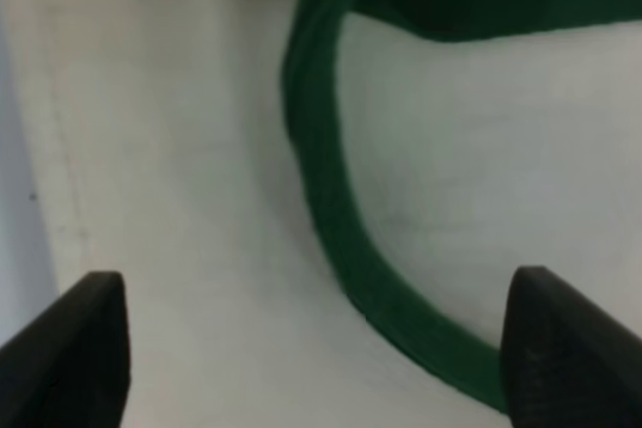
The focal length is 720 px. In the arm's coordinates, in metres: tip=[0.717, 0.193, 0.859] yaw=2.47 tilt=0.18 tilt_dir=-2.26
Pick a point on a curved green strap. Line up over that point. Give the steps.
Curved green strap: pixel (318, 152)
Spot straight below the gripper: (304, 172)
Error right in the picture ≈ 0.005 m
Error up in the picture ≈ 0.007 m
Picture right, in the arm's axes = (cos(yaw), sin(yaw)) = (cos(2.47), sin(2.47)) = (-0.783, 0.622)
Picture up, in the arm's axes = (-sin(yaw), cos(yaw)) = (-0.622, -0.783)
Move = error right × picture right + error up × picture up = 0.005 × (-0.783, 0.622) + 0.007 × (-0.622, -0.783) = (-0.008, -0.002) m
New position = tip + move = (0.717, 0.193) + (-0.008, -0.002) = (0.709, 0.191) m
Distance to move = √((-0.008)² + (-0.002)²) = 0.008 m
Lined up to begin with (within 0.02 m)? 0.008 < 0.02, so yes
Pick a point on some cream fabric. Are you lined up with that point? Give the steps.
Cream fabric: pixel (183, 152)
Spot straight below the gripper: (304, 172)
Error right in the picture ≈ -0.036 m
Error up in the picture ≈ 0.006 m
Picture right, in the arm's axes = (cos(yaw), sin(yaw)) = (cos(2.47), sin(2.47)) = (-0.783, 0.622)
Picture up, in the arm's axes = (-sin(yaw), cos(yaw)) = (-0.622, -0.783)
Move = error right × picture right + error up × picture up = -0.036 × (-0.783, 0.622) + 0.006 × (-0.622, -0.783) = (0.024, -0.027) m
New position = tip + move = (0.717, 0.193) + (0.024, -0.027) = (0.741, 0.166) m
Distance to move = √(0.024² + (-0.027)²) = 0.036 m
Lined up (within 0.02 m)? 0.036 ≥ 0.02, so no
